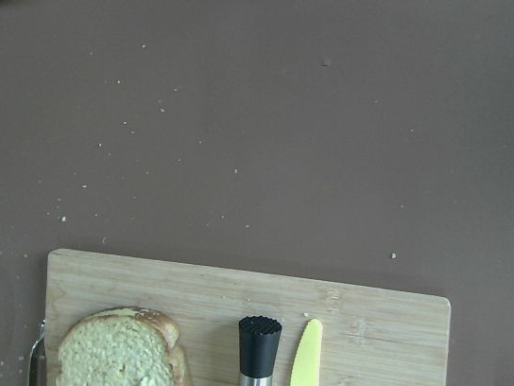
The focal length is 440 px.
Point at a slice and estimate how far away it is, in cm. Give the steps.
Location: (123, 350)
Endpoints: (59, 350), (181, 350)
Size in pixels = 181 - 59 = 122 px
Actual size ≈ 10.7 cm
Depth = focal length × actual size / size in pixels = 440 × 10.7 / 122 = 38.6 cm
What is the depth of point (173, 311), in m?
0.364
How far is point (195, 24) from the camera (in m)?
0.376
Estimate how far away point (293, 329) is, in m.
0.345
